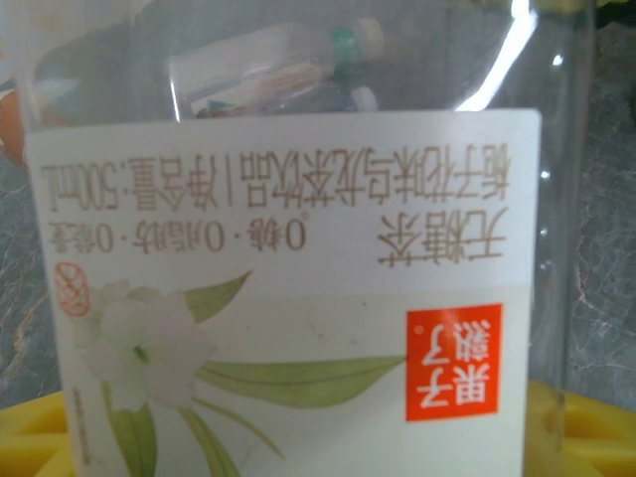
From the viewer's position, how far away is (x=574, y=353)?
0.27 metres

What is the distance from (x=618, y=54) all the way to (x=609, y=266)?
259mm

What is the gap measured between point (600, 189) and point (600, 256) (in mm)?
67

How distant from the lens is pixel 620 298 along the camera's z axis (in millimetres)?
289

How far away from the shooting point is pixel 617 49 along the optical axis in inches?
16.22

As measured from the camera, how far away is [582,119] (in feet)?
1.21

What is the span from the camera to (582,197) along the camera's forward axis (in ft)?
1.08

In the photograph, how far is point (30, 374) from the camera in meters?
0.28

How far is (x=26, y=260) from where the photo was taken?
318 mm

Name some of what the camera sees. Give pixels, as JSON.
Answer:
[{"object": "green-capped bottle", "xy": [268, 64]}, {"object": "white-label bottle", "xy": [289, 278]}]

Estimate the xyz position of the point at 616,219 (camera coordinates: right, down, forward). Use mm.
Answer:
(250, -17, 319)

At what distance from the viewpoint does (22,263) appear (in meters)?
0.32

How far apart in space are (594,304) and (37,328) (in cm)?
41.8

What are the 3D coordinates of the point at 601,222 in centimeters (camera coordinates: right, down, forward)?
(23.8, -1.4, 31.9)
